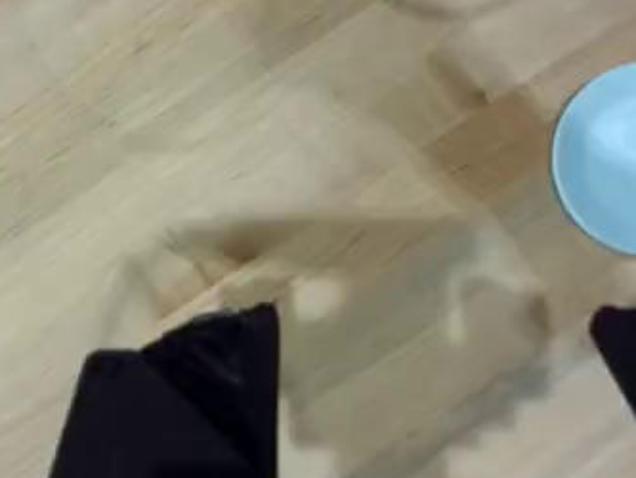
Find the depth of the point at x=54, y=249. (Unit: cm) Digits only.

41.5

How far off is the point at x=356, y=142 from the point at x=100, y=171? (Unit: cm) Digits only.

15.7

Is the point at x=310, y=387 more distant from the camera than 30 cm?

yes

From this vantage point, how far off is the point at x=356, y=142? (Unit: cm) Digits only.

42.6

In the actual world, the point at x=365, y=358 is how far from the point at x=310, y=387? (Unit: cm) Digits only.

3.7

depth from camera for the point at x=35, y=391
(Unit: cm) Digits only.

40.7

